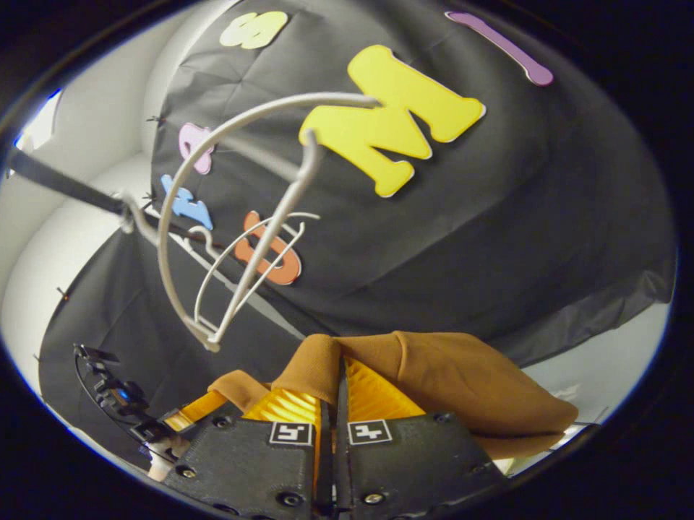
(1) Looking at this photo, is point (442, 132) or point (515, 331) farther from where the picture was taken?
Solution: Point (515, 331).
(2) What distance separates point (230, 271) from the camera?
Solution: 96.9 cm.
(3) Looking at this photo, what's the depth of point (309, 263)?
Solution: 74.6 cm.
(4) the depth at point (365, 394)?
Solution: 9.1 cm.
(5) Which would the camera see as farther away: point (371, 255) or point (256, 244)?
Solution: Point (256, 244).
